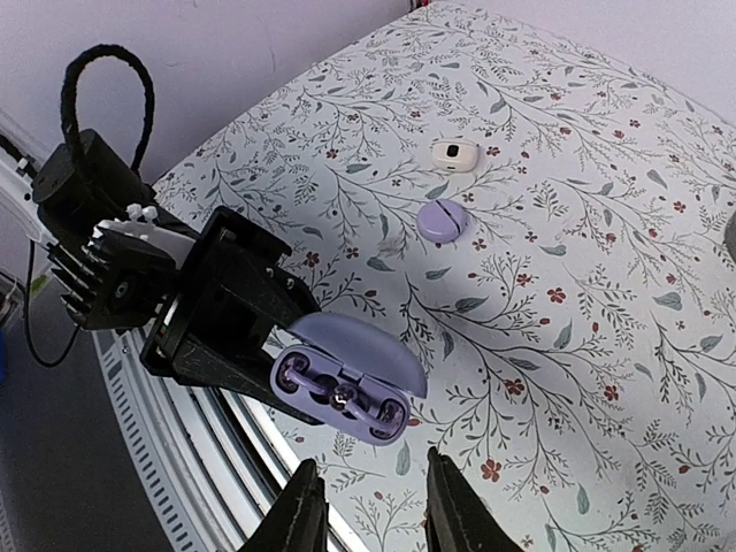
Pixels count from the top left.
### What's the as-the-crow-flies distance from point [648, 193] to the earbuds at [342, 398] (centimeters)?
Best guess: 41.1 cm.

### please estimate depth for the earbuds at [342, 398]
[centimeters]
I'd say 15.7 cm.

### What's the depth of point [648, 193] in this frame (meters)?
It's about 0.362 m away.

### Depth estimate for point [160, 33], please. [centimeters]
I'd estimate 49.1 cm.

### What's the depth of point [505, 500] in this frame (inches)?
10.4 in.

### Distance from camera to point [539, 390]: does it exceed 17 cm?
Yes.

